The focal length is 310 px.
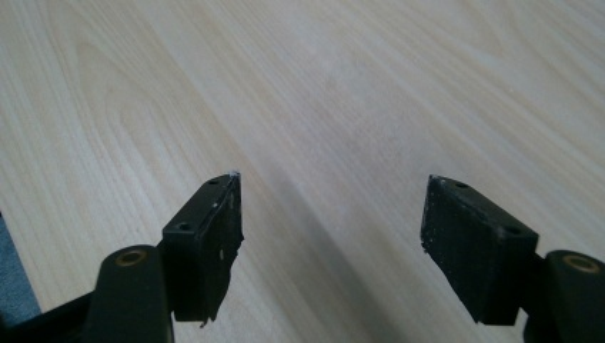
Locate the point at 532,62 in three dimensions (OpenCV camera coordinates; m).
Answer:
(0.115, -0.054, 0.153)

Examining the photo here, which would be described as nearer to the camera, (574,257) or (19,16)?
(574,257)

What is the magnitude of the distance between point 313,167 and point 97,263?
0.11 metres

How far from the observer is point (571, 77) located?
14.9 centimetres

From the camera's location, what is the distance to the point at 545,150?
0.459ft

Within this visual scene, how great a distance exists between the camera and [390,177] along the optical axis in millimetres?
141

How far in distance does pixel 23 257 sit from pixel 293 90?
14.7cm

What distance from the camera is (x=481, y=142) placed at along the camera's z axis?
14.3cm

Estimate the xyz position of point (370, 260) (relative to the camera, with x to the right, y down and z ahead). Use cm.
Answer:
(2.9, 3.8, 13.1)

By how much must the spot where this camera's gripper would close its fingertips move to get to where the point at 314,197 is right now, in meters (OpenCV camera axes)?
(-0.003, 0.005, 0.028)

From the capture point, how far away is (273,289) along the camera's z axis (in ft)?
0.43

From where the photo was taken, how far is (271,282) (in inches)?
5.16

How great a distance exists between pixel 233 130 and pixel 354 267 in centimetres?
8.5

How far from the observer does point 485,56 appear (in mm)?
155

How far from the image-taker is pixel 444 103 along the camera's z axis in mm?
149

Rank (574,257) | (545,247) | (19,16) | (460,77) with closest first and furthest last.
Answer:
(574,257)
(545,247)
(460,77)
(19,16)

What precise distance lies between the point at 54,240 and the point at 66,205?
0.02 meters

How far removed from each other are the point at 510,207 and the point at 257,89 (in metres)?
0.13

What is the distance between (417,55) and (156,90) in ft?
0.45

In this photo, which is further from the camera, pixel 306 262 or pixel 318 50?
pixel 318 50

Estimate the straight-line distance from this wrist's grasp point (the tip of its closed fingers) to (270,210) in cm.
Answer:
3.7

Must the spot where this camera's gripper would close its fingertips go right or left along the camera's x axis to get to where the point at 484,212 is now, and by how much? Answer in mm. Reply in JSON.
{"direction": "right", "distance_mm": 34}

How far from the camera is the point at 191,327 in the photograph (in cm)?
12.6

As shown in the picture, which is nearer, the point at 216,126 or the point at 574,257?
the point at 574,257

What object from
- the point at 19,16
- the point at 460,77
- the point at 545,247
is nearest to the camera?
the point at 545,247

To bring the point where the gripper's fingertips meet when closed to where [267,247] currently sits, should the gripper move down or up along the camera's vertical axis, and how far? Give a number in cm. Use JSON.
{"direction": "down", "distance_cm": 2.7}

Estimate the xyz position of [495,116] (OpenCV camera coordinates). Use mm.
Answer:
(92, -26, 146)
